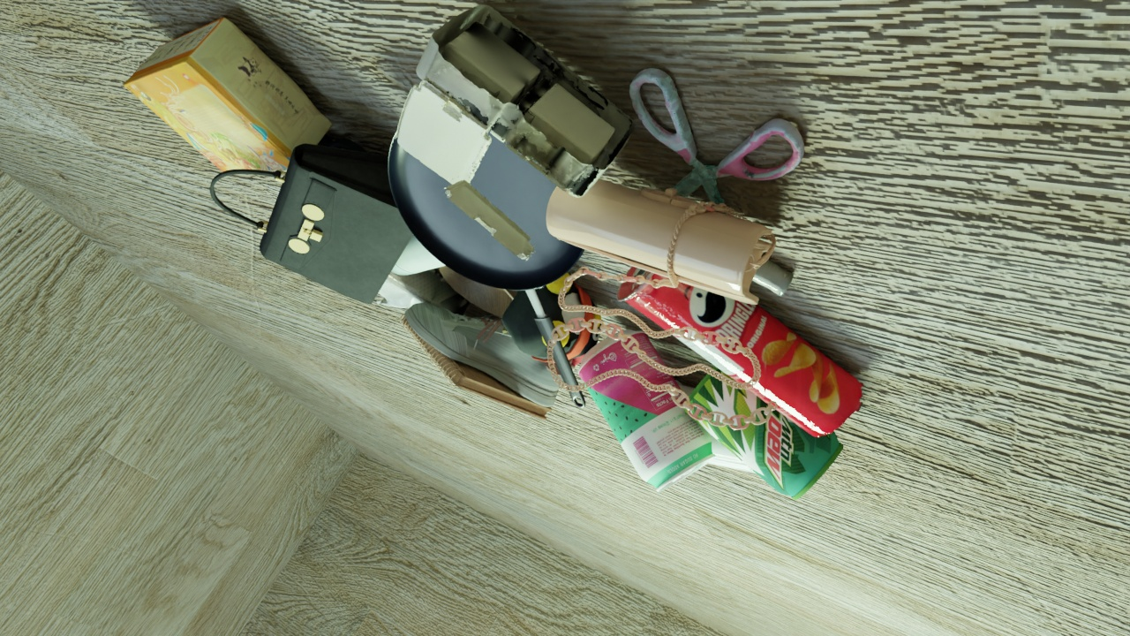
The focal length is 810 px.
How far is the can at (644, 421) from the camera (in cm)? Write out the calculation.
Edge pixels: (603, 339), (685, 476)
Actual size across the view ≈ 17.5 cm
Apparent size = sqrt((685 - 603)^2 + (476 - 339)^2) = 160 px
Distance from the camera = focal length * actual size / apparent size = 810 * 17.5 / 160 = 88.6 cm
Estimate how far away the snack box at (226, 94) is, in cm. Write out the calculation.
Edge pixels: (156, 48), (285, 169)
Actual size across the view ≈ 18.9 cm
Apparent size = sqrt((285 - 156)^2 + (169 - 48)^2) = 177 px
Distance from the camera = focal length * actual size / apparent size = 810 * 18.9 / 177 = 86.5 cm
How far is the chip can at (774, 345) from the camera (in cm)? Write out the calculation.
Edge pixels: (626, 282), (836, 429)
Actual size across the view ≈ 23.1 cm
Apparent size = sqrt((836 - 626)^2 + (429 - 282)^2) = 256 px
Distance from the camera = focal length * actual size / apparent size = 810 * 23.1 / 256 = 73.1 cm
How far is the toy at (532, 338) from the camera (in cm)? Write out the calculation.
Edge pixels: (501, 316), (588, 316)
Actual size across the view ≈ 9.8 cm
Apparent size = 588 - 501 = 87 px
Distance from the camera = focal length * actual size / apparent size = 810 * 9.8 / 87 = 91.2 cm
